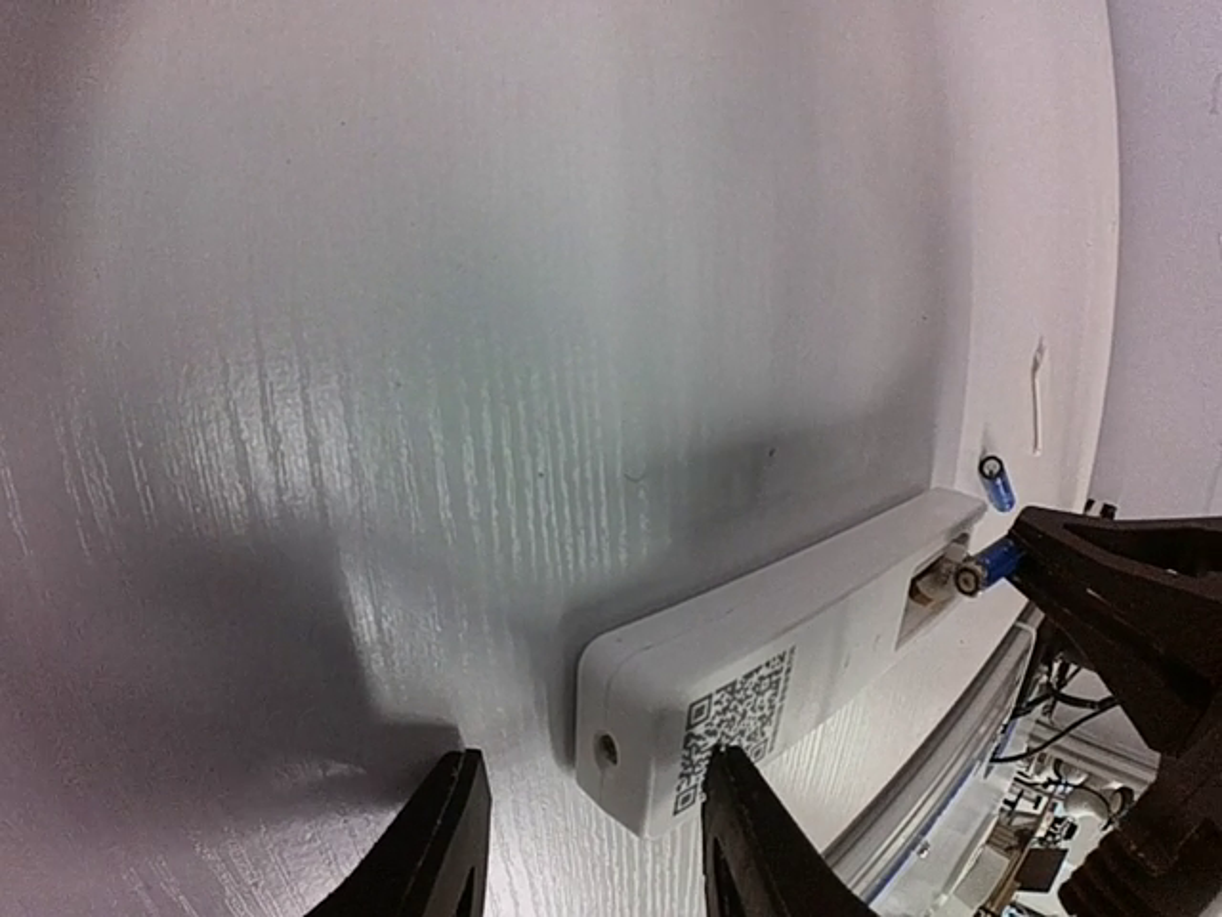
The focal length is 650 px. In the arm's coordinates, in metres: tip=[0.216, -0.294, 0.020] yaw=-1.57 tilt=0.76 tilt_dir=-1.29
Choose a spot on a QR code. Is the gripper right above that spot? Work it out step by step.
QR code: pixel (739, 715)
Going straight down, the gripper lands at: (536, 742)
Offset right in the image ≈ 0.027 m
Offset up in the image ≈ 0.003 m
Image right, in the arm's axes = (cos(yaw), sin(yaw)) = (cos(-1.57), sin(-1.57)) = (0.001, -1.000)
Image up, in the arm's axes = (-sin(yaw), cos(yaw)) = (1.000, 0.001)
Move = offset right * image right + offset up * image up = 0.027 * (0.001, -1.000) + 0.003 * (1.000, 0.001) = (0.003, -0.027) m
Goal = tip + move = (0.216, -0.294) + (0.003, -0.027) = (0.219, -0.321) m
Distance to move = sqrt(0.003^2 + (-0.027)^2) = 0.027 m
Lined up (within 0.02 m)? 0.027 >= 0.02, so no
